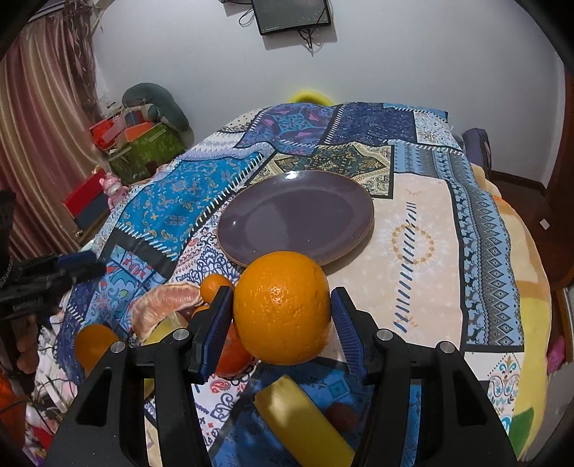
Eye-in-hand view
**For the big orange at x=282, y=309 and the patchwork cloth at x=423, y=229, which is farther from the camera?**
the patchwork cloth

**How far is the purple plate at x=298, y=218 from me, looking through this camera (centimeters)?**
27.9 centimeters

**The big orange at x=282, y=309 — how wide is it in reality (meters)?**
0.049 meters

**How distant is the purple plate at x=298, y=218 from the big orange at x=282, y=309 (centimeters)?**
19.1 centimeters

